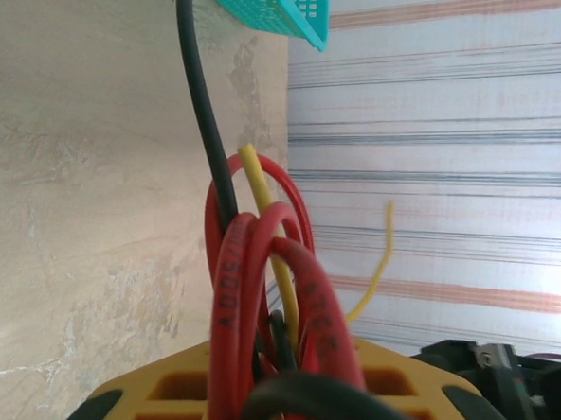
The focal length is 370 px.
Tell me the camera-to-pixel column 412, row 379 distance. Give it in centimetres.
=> roughly 6.6 cm
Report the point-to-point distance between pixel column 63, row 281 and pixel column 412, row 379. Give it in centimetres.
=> roughly 25.3 cm
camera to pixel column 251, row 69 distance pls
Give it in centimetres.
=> roughly 52.7 cm
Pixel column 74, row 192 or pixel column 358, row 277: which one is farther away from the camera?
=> pixel column 358, row 277
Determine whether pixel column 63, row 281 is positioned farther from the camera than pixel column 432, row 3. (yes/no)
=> no
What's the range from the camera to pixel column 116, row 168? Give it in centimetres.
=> roughly 29.1 cm
